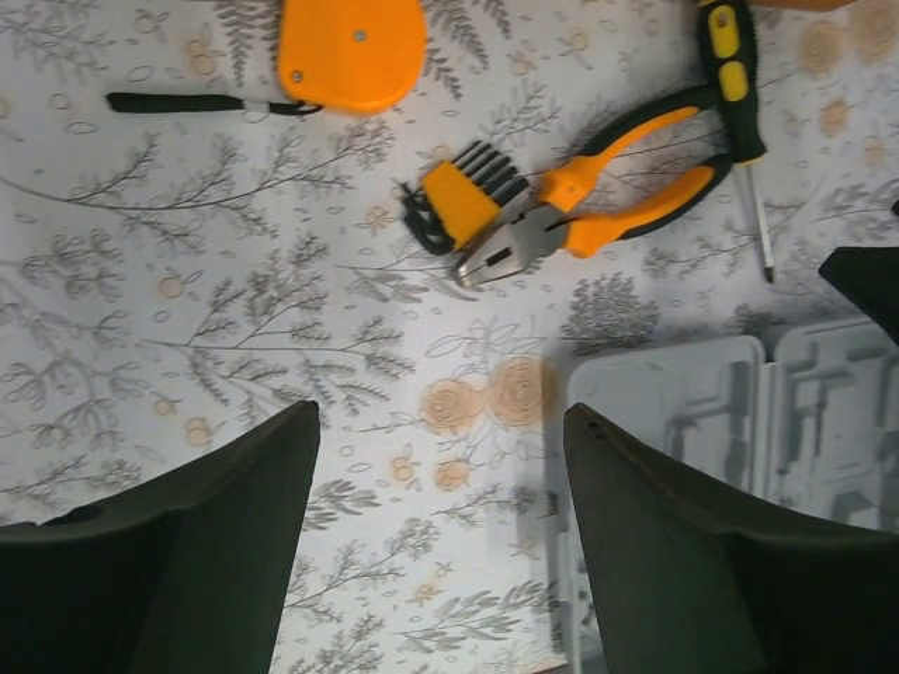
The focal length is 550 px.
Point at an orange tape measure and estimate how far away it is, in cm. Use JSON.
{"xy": [351, 49], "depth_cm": 21.7}
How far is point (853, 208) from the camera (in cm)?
32.5
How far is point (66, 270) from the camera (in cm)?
22.3
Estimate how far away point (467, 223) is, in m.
0.255
